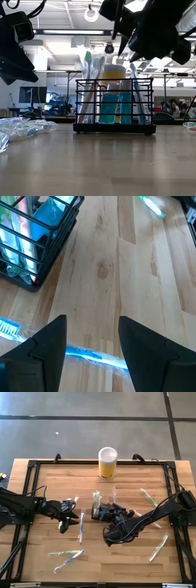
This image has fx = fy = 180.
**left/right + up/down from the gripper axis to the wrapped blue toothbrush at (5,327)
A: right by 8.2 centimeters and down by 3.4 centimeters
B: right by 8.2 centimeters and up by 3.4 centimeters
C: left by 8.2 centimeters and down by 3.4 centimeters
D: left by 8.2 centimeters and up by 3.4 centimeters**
C

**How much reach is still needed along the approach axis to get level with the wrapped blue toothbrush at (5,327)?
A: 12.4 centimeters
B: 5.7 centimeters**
B

